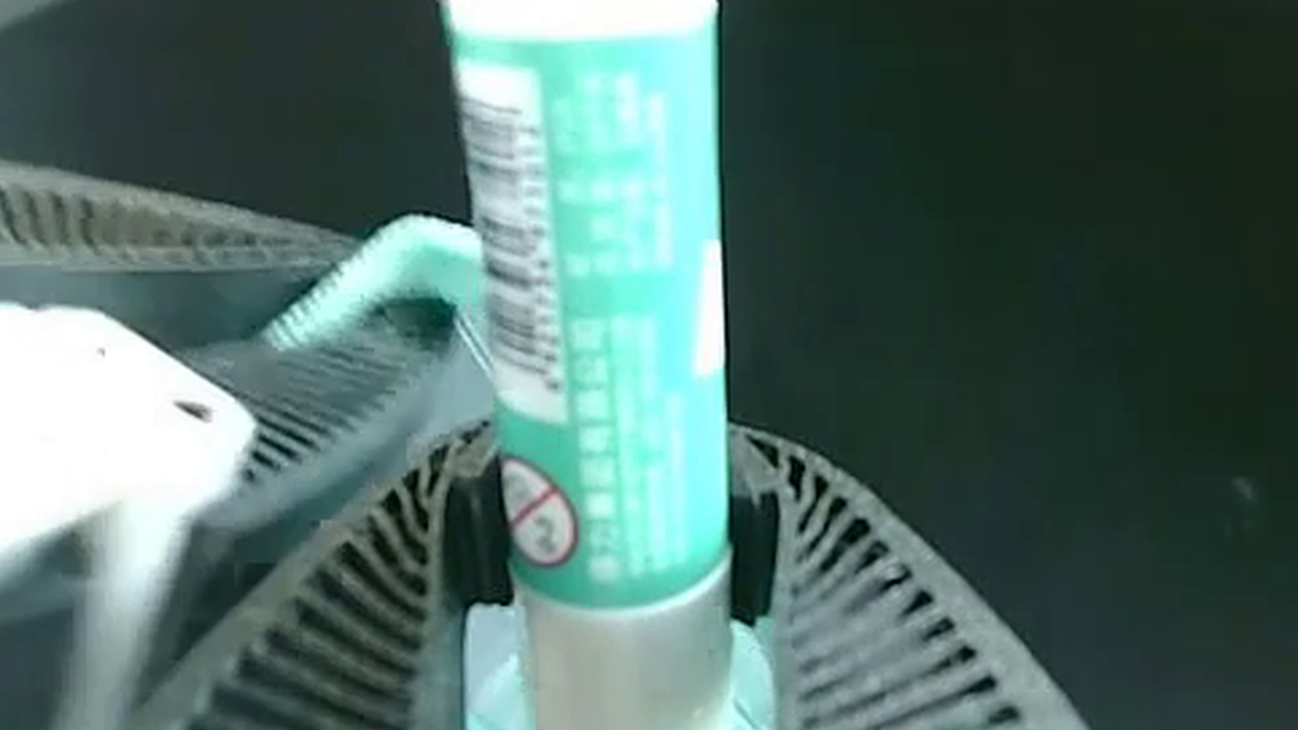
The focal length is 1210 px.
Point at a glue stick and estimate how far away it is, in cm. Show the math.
Pixel: (588, 292)
Opposite edges: (485, 318), (722, 312)
Apparent size = √((722 - 485)² + (318 - 312)²) = 237 px
Real size ≈ 2.2 cm
Distance from the camera = focal length × real size / apparent size = 1210 × 2.2 / 237 = 11.2 cm
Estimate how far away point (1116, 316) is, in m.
0.42
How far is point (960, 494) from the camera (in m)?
0.38
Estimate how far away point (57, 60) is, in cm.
56.1
